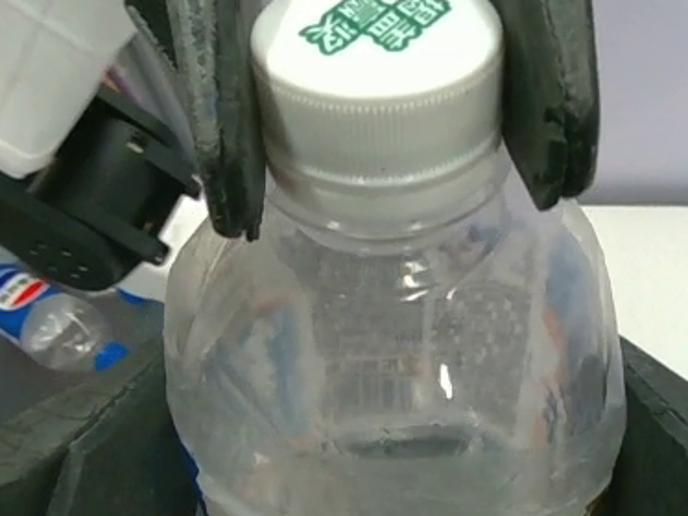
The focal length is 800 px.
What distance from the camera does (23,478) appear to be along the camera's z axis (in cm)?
7.8

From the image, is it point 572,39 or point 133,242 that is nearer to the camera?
point 572,39

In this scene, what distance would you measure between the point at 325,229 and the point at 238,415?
0.092ft

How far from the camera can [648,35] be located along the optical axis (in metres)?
0.602

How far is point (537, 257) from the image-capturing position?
103mm

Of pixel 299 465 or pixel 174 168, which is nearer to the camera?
pixel 299 465

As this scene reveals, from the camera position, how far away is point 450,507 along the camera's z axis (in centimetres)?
9.9

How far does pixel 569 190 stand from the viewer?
82 mm

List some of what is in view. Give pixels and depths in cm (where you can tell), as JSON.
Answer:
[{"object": "Pepsi bottle", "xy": [41, 314], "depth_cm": 77.3}, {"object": "clear water bottle", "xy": [406, 327]}]

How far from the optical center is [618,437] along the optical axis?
104 millimetres

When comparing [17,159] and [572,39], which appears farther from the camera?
[17,159]

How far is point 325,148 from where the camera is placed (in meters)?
0.084

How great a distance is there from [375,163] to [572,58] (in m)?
0.023

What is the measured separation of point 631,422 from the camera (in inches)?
4.06

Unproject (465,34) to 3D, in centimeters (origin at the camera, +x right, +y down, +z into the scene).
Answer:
(1.3, -2.4, 8.4)

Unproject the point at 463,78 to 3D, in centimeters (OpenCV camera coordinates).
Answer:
(1.2, -1.8, 8.0)

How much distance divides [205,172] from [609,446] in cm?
6.3
